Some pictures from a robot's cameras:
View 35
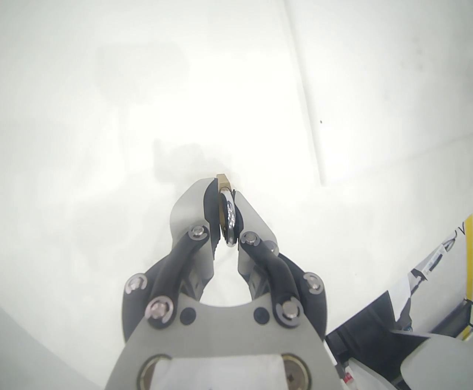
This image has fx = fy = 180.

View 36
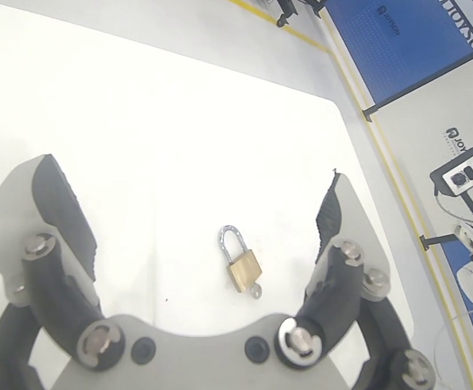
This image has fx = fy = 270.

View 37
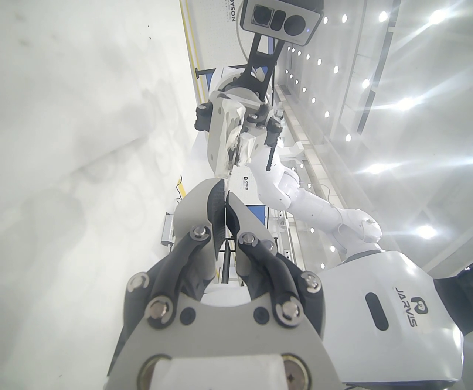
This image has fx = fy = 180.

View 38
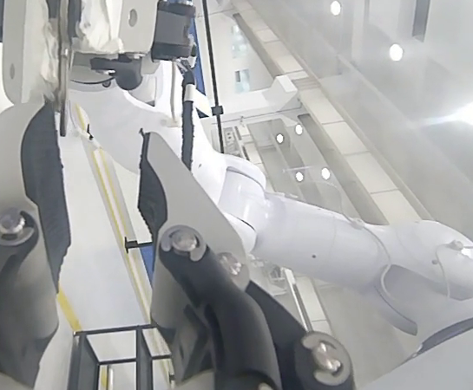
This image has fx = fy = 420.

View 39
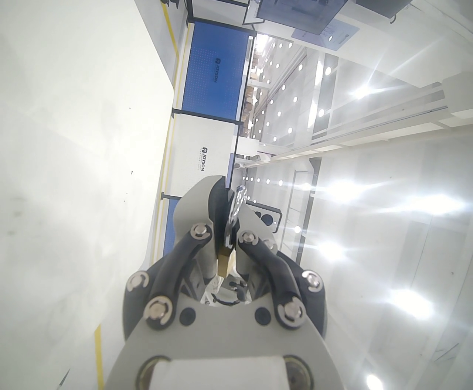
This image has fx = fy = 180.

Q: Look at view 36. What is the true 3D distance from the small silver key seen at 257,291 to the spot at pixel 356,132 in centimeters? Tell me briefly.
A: Estimated: 271.0 centimeters.
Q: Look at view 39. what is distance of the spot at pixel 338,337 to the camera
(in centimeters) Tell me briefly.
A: 365.1 centimeters.
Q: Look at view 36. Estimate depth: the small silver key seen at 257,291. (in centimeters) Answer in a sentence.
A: It's about 36.3 centimeters away.
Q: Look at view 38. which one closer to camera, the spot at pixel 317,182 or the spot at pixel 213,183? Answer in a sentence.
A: Pretty sure it's the spot at pixel 213,183.
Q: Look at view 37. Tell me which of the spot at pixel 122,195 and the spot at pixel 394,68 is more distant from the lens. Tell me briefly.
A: the spot at pixel 394,68
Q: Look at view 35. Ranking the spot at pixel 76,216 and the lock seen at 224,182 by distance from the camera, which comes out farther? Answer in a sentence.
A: The more distant is the spot at pixel 76,216.
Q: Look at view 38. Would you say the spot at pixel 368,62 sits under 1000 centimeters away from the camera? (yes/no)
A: yes
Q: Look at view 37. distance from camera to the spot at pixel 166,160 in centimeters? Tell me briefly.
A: Roughly 34.5 centimeters from the viewpoint.
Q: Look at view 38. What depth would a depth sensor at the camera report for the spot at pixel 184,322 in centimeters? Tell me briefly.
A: Maybe 8.8 centimeters.
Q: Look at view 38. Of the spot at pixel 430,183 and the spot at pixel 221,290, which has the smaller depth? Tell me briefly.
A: The spot at pixel 221,290, by the look of it.
